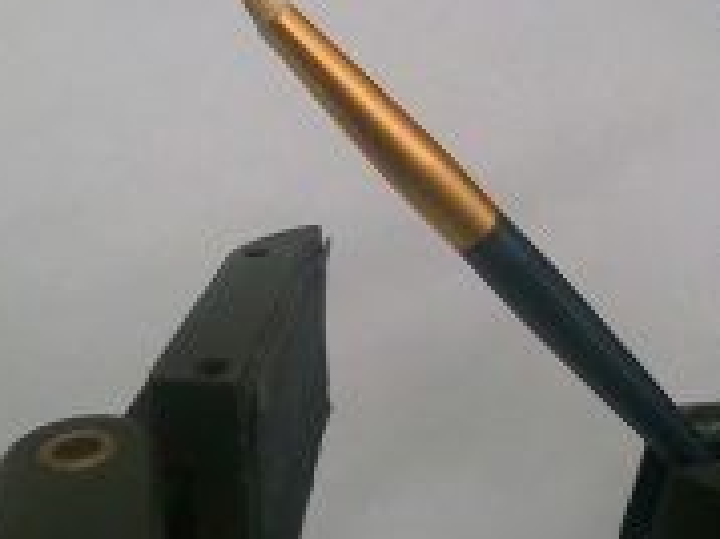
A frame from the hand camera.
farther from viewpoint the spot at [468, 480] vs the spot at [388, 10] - the spot at [388, 10]
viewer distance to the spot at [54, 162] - 20.7 cm
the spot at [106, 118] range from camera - 22.1 cm
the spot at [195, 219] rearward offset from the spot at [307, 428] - 12.1 cm
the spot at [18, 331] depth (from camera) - 18.2 cm
